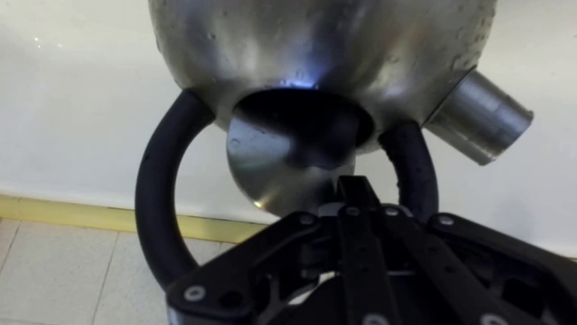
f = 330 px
1. Width across the short spout, please.
0.037 m
2. depth of the black arched handle
0.136 m
